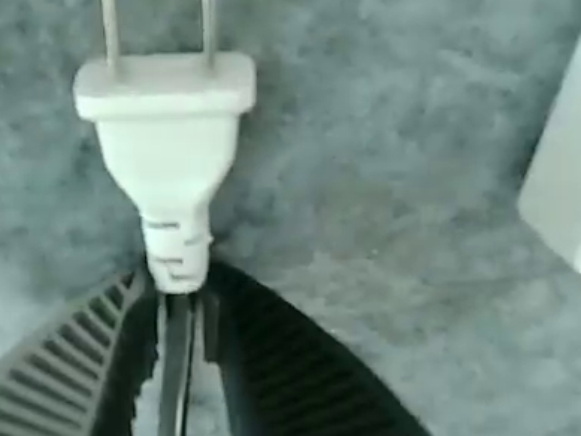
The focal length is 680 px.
The depth of pixel [218, 333] is 11.3 centimeters.
Pixel [326, 335] has a depth from the camera of 10.8 centimeters.
Of pixel [433, 362] and pixel [0, 139], the camera is closer to pixel [0, 139].
Seen from the camera, pixel [172, 420] lies at a depth of 13.6 centimeters.
Pixel [484, 247] lies at roughly 14.2 centimeters from the camera.
From where the picture was taken, pixel [129, 76] is about 9.9 centimeters away.
